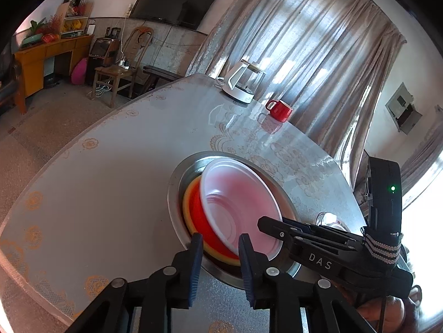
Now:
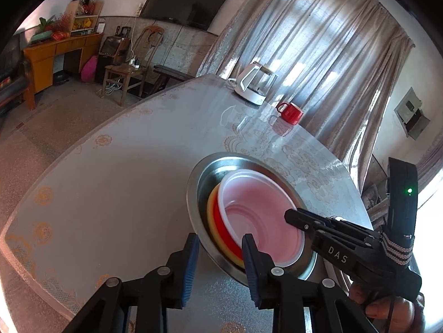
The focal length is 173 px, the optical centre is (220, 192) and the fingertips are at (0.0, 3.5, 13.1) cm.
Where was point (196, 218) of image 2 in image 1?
[177, 218]
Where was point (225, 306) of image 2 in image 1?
[212, 305]
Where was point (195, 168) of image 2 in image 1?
[177, 168]
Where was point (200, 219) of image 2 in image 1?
[180, 220]
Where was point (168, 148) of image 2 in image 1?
[153, 149]
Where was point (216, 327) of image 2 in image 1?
[203, 326]
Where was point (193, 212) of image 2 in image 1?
[173, 213]
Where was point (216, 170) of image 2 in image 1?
[198, 170]
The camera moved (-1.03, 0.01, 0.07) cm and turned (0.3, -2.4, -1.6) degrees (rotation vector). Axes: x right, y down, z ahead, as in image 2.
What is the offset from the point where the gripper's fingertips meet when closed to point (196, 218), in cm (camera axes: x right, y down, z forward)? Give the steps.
Match in image 1: (177, 218)
Lens distortion: too large to triangulate
Depth ≈ 13.3 cm
Right of the camera = (x − centre x) × depth ÷ focal length = (196 − 220) × 13.3 ÷ 173 = -1.8 cm
Down from the camera = (y − centre y) × depth ÷ focal length = (218 − 192) × 13.3 ÷ 173 = 2.0 cm
From the fingertips = (right, down, depth) − fingertips = (-1.8, 2.0, 13.3) − (0.0, 3.5, 13.1) = (-1.8, -1.5, 0.2) cm
Is that point where the fingertips would close? maybe
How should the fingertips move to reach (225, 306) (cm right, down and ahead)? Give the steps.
Match in image 1: (212, 305)
Lens distortion: too large to triangulate
Depth ≈ 14.8 cm
Right of the camera ≈ 0.6 cm
Down from the camera ≈ 11.5 cm
From the fingertips = (right, down, depth) − fingertips = (0.6, 11.5, 14.8) − (0.0, 3.5, 13.1) = (0.6, 8.0, 1.7) cm
Is that point where the fingertips would close? no
